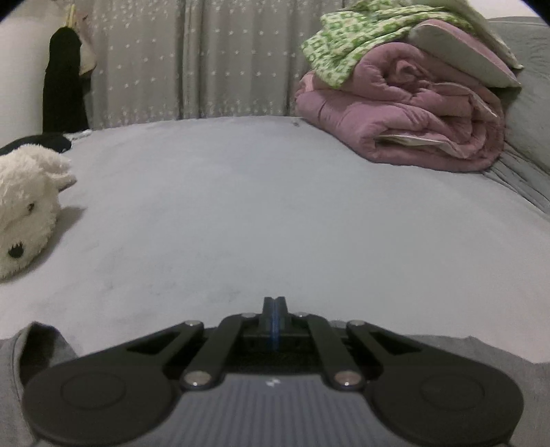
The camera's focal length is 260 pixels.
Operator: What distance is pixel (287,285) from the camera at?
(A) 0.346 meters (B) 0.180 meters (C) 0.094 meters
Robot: (B) 0.180 meters
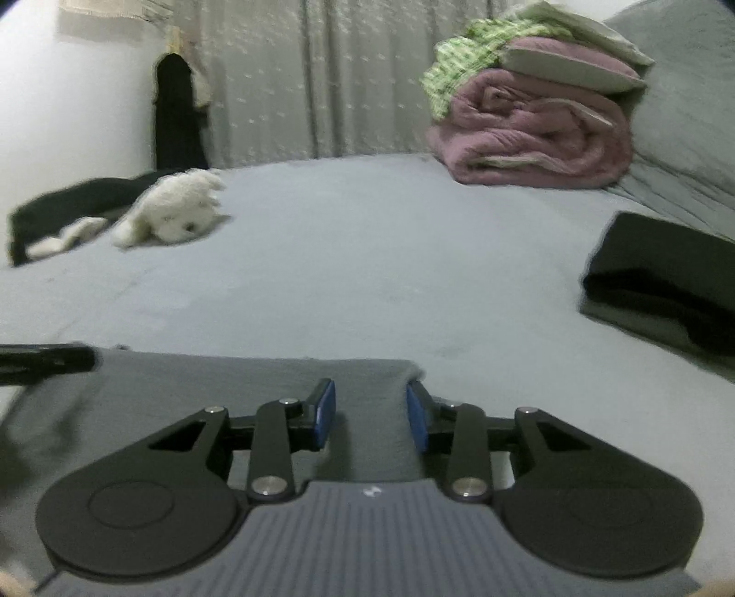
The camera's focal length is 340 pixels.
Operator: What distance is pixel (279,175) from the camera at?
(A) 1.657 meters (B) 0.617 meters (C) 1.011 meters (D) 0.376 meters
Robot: (C) 1.011 meters
